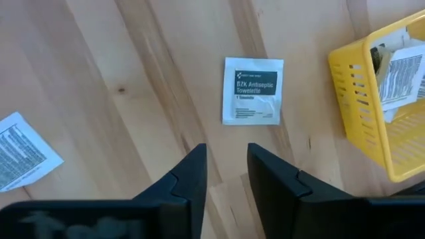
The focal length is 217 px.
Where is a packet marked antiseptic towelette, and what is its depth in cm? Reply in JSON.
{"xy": [251, 89], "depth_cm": 18.5}
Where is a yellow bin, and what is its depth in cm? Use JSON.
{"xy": [372, 99], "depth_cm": 14.9}
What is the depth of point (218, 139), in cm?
19.1
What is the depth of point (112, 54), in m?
0.16
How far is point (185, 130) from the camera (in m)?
0.18
